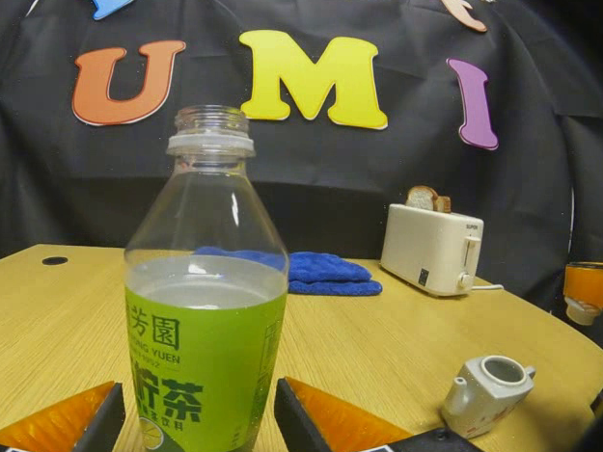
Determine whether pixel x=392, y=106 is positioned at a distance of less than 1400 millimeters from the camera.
Yes
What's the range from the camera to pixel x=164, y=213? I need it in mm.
92 millimeters
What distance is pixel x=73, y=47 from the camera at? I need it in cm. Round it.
53 centimeters
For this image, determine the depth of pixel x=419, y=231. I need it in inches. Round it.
22 inches
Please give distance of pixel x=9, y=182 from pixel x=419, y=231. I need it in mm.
949 millimeters
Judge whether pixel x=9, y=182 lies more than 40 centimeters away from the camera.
Yes
